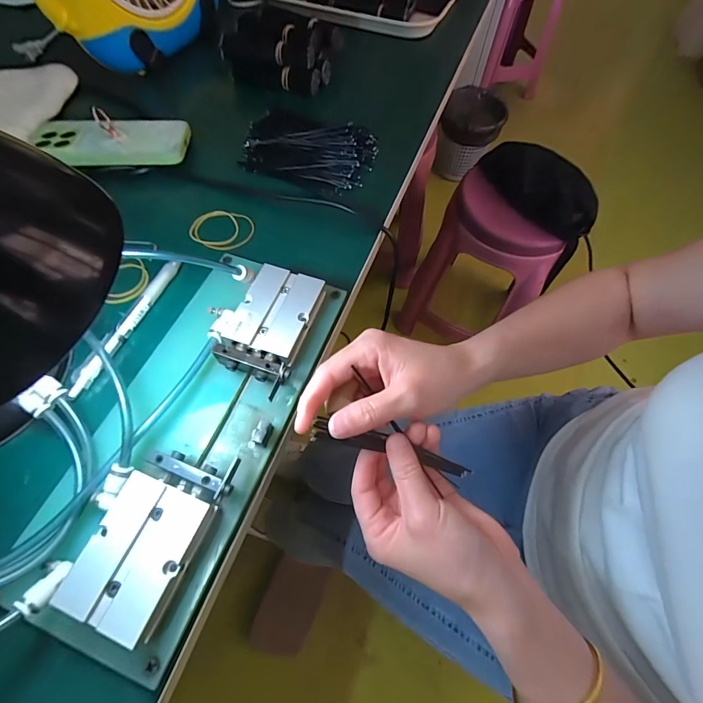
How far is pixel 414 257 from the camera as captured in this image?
1.174 m

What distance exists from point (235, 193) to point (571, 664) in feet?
1.499

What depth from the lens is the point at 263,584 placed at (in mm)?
816

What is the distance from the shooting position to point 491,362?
250 mm

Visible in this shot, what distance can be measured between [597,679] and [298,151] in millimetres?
478

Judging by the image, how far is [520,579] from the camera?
21.2 centimetres

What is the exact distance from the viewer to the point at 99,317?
30.9cm

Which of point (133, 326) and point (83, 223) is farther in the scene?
point (133, 326)

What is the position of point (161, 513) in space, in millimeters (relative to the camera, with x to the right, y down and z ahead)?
(-112, 96, 216)

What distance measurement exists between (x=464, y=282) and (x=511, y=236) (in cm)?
48.8

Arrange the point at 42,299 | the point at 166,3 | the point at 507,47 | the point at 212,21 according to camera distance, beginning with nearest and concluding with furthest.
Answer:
the point at 42,299, the point at 166,3, the point at 212,21, the point at 507,47

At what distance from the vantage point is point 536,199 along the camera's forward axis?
0.758 meters

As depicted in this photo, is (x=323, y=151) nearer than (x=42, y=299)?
No

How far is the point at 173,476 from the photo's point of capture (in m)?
0.226

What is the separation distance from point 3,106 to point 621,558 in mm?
739

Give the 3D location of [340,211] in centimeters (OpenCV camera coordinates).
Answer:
(-1.1, -13.7, 35.8)

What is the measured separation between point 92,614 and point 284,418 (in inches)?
5.70

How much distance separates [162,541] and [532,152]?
929 millimetres

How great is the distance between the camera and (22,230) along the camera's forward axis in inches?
4.98

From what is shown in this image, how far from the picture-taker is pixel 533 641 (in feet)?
0.651

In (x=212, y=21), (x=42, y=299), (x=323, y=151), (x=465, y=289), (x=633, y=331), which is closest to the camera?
(x=42, y=299)

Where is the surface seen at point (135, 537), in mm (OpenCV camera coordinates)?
(-124, 107, 210)
